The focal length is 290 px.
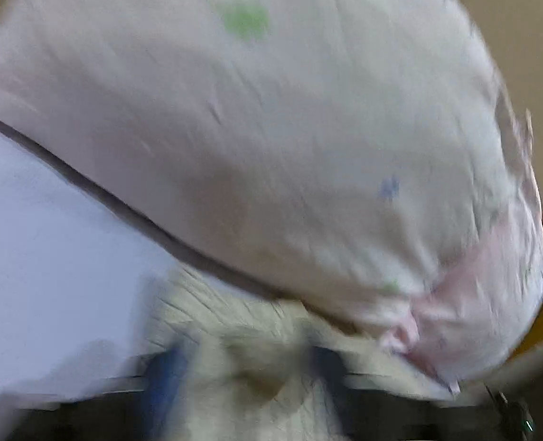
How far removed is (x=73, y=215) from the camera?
151 millimetres

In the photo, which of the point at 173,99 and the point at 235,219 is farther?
the point at 235,219

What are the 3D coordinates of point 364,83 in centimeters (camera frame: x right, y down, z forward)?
(5.9, -8.6, 16.1)

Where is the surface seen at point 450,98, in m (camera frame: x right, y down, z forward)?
(0.142, -0.099, 0.185)

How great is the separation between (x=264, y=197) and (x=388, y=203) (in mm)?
93

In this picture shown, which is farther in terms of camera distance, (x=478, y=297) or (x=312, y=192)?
(x=478, y=297)

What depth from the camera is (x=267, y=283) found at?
0.225m

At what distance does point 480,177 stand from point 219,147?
0.246 metres

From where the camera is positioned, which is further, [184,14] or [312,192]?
[312,192]

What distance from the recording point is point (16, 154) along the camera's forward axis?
0.454ft

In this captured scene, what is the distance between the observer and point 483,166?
9.01 inches

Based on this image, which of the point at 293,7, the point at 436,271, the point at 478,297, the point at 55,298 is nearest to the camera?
the point at 55,298

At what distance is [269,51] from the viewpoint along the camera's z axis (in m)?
0.142

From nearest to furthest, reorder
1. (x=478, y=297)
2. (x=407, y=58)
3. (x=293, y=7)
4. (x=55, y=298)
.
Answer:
1. (x=55, y=298)
2. (x=293, y=7)
3. (x=407, y=58)
4. (x=478, y=297)

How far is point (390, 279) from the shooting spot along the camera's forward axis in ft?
0.834

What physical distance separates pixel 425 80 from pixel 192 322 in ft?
0.765

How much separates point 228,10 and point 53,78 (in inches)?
4.26

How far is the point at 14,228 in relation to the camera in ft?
0.380

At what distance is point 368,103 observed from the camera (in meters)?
0.166

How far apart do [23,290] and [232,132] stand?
0.456 feet

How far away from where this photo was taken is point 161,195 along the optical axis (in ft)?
0.563

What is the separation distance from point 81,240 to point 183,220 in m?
0.067

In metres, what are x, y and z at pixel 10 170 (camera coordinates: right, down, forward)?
(-0.164, -0.040, 0.130)
